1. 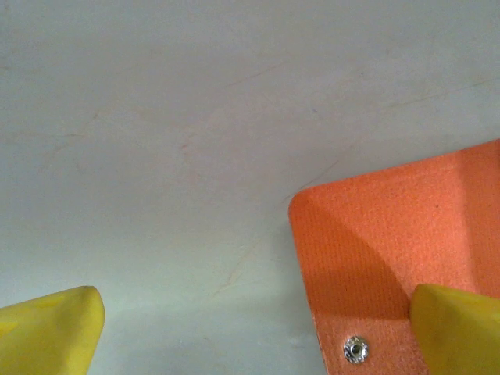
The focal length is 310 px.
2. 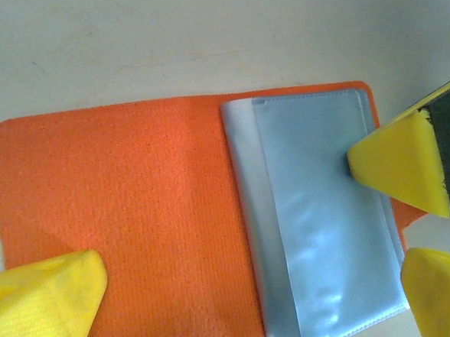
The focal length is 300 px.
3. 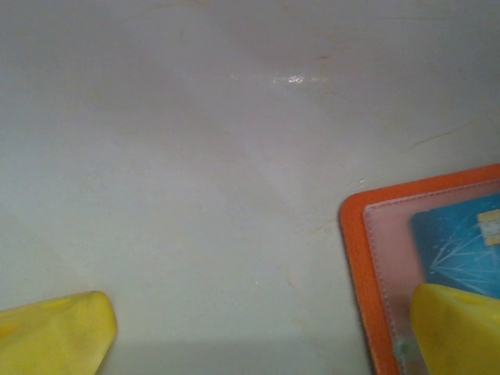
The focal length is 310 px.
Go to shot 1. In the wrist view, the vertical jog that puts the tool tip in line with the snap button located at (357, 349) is 1.2 centimeters down.
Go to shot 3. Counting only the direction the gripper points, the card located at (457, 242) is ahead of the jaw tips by 1.6 centimeters.
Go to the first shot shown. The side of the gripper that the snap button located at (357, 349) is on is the right.
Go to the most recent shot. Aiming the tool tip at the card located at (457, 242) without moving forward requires 6.8 centimeters to the right and 1.1 centimeters up.
